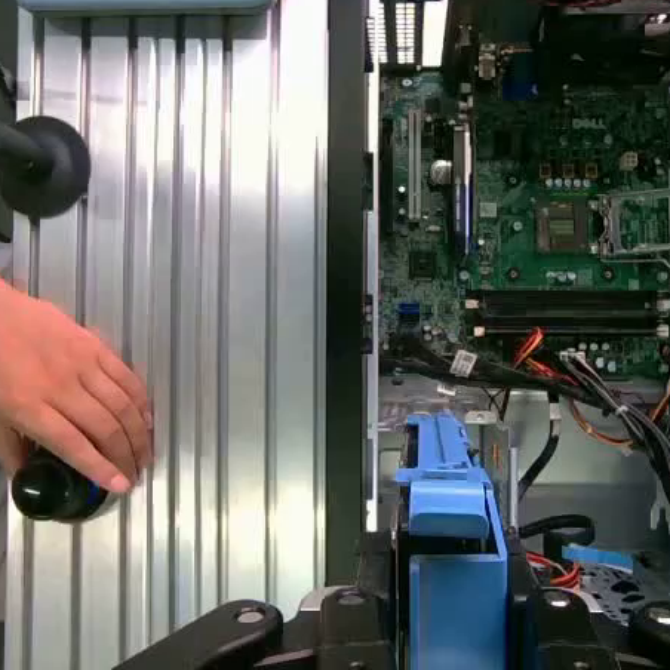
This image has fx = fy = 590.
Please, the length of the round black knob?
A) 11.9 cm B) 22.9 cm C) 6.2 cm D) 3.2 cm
C
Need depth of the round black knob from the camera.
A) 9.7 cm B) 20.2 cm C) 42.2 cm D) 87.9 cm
C
